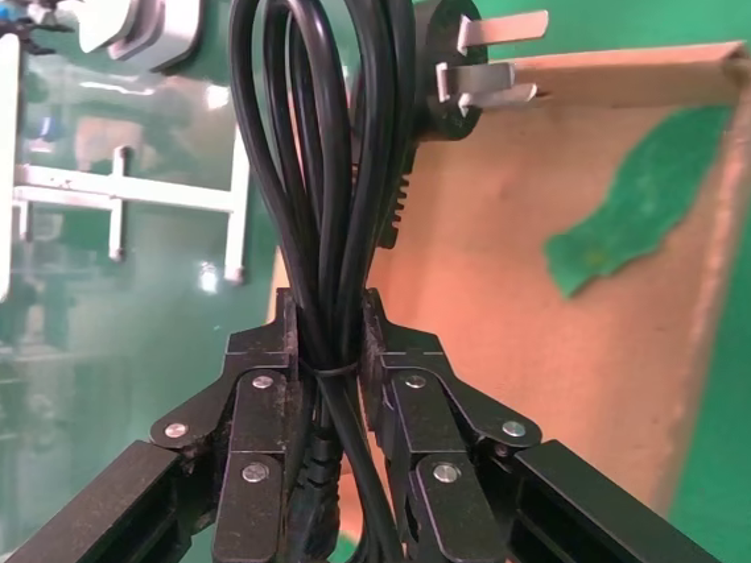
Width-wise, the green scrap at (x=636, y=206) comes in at 3 cm.
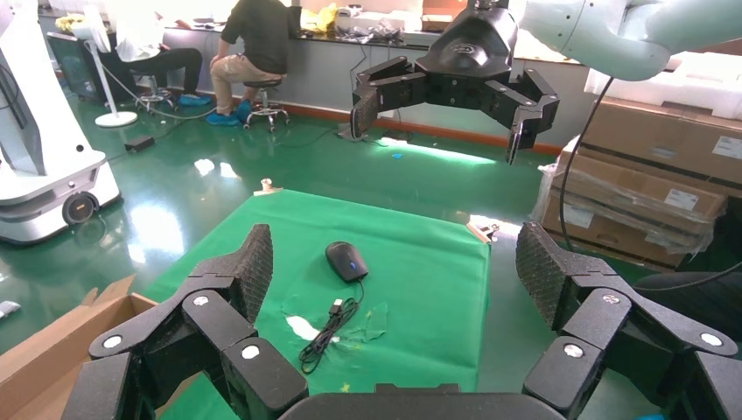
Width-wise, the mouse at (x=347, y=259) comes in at 6 cm.
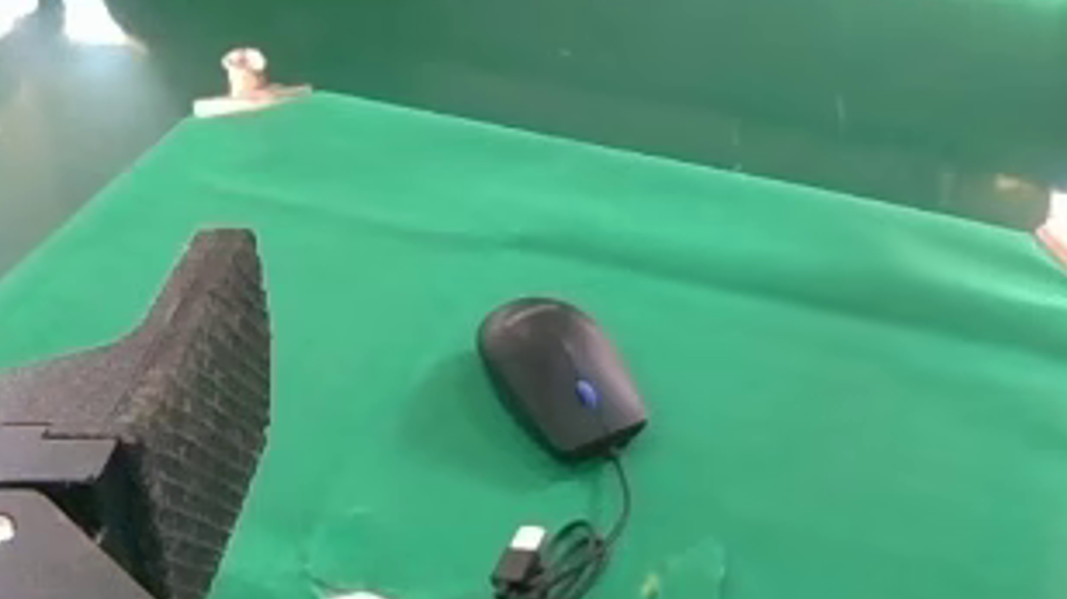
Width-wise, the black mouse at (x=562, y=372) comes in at 6 cm.
